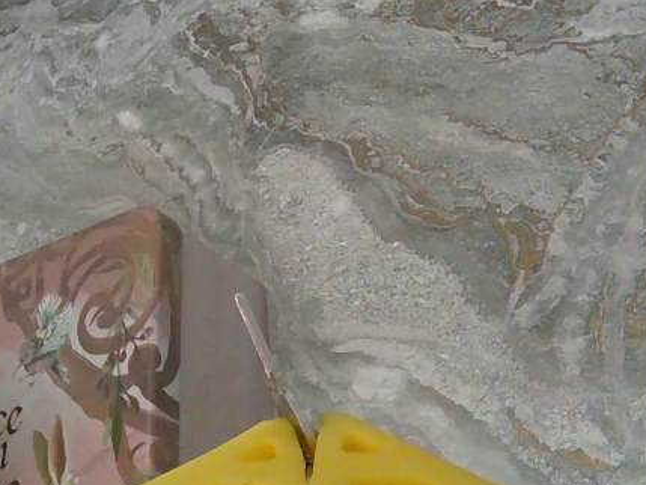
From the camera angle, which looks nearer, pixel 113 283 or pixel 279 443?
pixel 279 443

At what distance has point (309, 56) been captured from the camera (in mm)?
357

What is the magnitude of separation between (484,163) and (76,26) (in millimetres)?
412

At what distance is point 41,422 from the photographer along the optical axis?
0.716 ft

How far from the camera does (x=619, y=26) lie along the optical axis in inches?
10.64

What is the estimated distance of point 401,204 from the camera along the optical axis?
0.29m

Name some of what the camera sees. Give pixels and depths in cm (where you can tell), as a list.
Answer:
- thin silvery metal key [265,354]
- grey marbled counter [541,167]: 26.1 cm

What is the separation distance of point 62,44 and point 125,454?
43.5 cm

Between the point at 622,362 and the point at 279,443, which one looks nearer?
the point at 279,443

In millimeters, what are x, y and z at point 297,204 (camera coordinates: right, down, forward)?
(-14, -21, 315)

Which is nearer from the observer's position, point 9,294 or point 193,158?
point 9,294

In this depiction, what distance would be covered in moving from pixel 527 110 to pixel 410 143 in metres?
0.06

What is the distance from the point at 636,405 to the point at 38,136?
0.45 m

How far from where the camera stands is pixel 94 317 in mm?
227

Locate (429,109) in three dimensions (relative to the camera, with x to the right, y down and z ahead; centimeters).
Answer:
(5.4, -6.8, 30.0)

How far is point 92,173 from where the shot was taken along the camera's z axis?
1.352 ft

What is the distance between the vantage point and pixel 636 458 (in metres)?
0.20

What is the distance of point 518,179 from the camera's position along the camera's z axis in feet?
0.86
